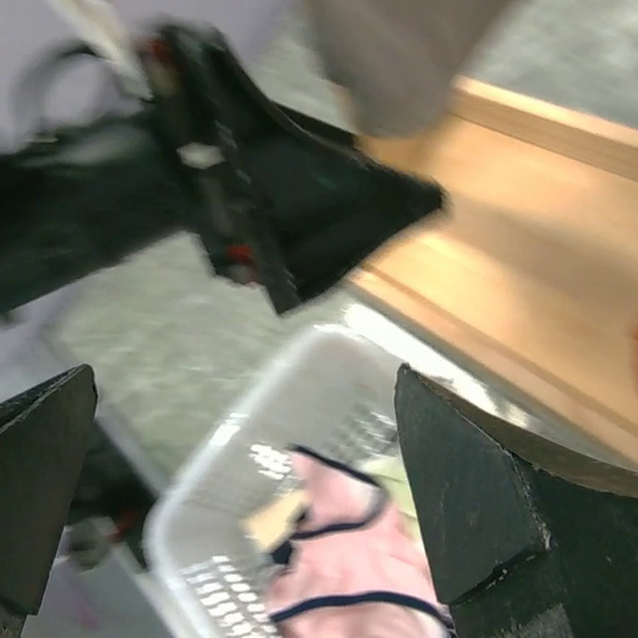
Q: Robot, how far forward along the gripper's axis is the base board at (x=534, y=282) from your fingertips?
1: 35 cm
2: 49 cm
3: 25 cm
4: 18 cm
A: 3
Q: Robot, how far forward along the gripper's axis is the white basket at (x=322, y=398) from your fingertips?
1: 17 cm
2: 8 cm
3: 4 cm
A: 1
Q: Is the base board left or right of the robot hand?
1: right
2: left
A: 1
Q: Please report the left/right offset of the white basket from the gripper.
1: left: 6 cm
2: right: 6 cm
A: 2
